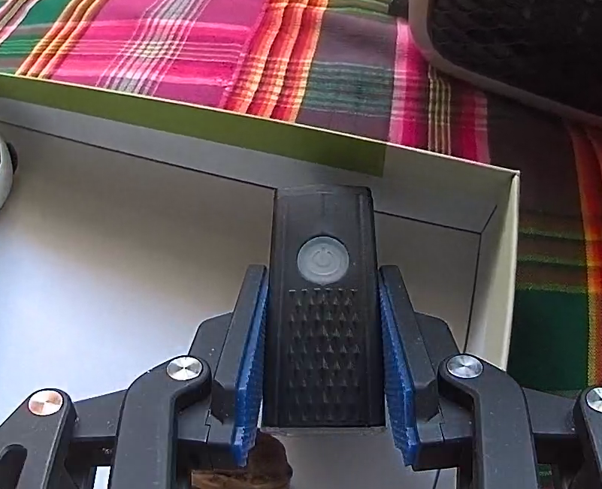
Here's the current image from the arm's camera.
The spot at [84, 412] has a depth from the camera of 0.075m.
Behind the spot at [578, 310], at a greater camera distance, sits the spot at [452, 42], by 0.020m.
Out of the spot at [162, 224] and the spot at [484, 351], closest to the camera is the spot at [484, 351].
